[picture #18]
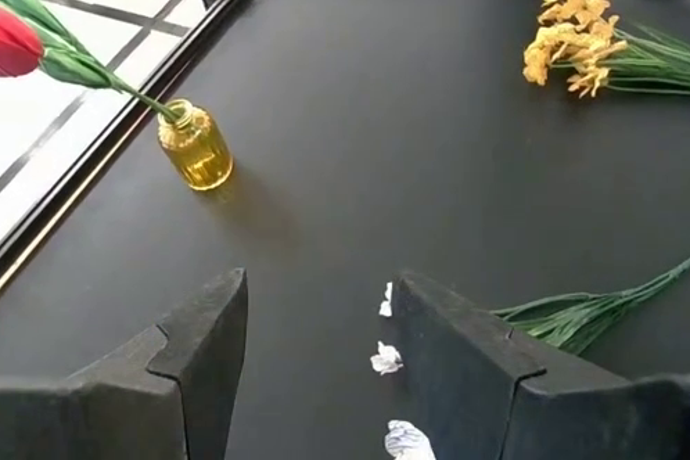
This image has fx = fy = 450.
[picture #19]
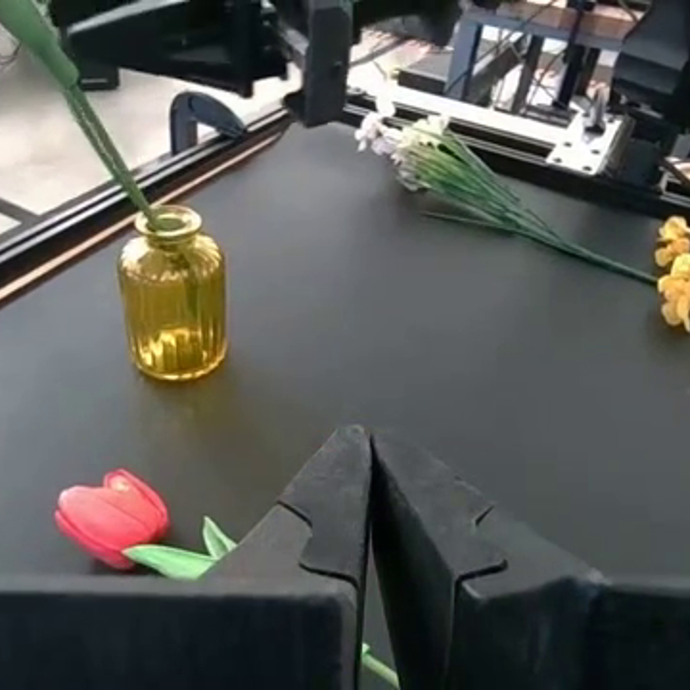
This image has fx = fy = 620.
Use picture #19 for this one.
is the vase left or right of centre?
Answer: left
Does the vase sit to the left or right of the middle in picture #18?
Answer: left
